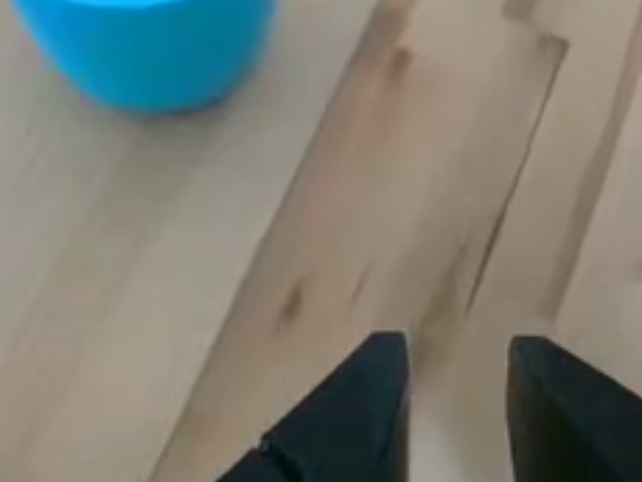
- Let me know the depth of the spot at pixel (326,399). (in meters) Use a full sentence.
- The range from the camera to the spot at pixel (326,399) is 0.086 m.
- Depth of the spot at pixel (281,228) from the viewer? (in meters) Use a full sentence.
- The estimated depth of the spot at pixel (281,228) from the camera is 0.482 m.
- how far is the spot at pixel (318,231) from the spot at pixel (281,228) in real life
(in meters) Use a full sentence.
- distance from the spot at pixel (281,228) to the spot at pixel (318,231) is roughly 0.019 m
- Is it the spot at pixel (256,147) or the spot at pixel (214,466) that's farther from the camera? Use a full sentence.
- Of the spot at pixel (256,147) and the spot at pixel (214,466), the more remote from the camera is the spot at pixel (214,466).
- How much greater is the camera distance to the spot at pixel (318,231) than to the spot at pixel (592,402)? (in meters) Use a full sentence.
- Relative to the spot at pixel (592,402), the spot at pixel (318,231) is further back by 0.400 m.
